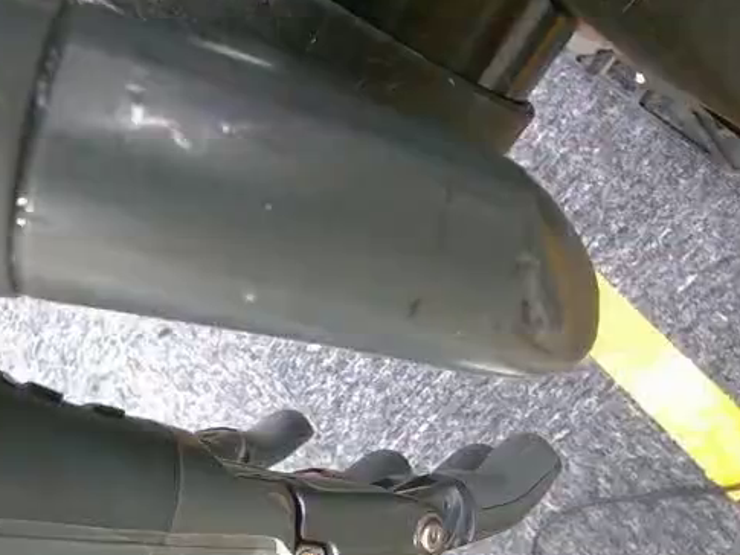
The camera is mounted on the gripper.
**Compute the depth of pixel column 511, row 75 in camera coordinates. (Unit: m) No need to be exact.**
~0.11 m

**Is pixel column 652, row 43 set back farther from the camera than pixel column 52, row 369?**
no

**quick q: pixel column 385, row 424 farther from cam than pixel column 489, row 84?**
yes

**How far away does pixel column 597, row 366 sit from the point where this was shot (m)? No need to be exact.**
~0.60 m

